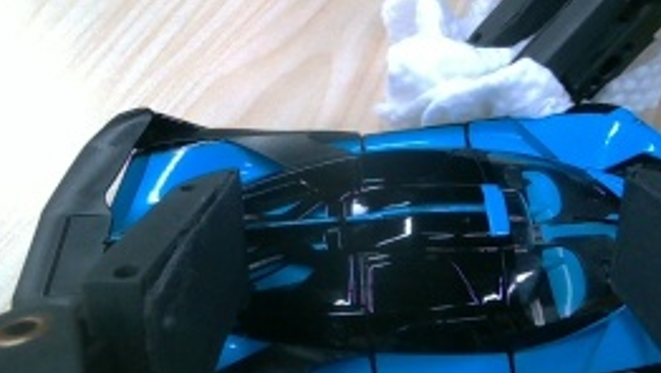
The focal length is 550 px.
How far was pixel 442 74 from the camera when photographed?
130 millimetres

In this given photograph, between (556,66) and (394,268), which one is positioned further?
(556,66)

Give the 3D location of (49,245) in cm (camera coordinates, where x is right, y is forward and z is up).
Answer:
(-5.3, 10.9, -1.1)

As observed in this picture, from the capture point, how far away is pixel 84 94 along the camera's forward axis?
18.3 centimetres

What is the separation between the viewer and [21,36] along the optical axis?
0.669 feet

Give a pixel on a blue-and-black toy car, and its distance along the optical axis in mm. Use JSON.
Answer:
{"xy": [399, 286], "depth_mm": 89}

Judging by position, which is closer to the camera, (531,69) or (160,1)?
(531,69)

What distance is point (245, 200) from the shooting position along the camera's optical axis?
0.342ft

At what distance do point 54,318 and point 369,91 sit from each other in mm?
123

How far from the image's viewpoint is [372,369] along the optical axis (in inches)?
3.50

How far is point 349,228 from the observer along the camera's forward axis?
0.094 meters

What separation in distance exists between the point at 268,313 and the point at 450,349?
0.033m

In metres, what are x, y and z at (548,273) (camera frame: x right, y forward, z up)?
(0.041, 0.100, -0.016)

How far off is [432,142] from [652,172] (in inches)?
1.63

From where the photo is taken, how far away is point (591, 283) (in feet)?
0.311

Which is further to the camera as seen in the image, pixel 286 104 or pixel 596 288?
pixel 286 104

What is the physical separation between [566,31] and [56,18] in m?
0.179

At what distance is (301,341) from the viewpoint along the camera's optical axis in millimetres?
89
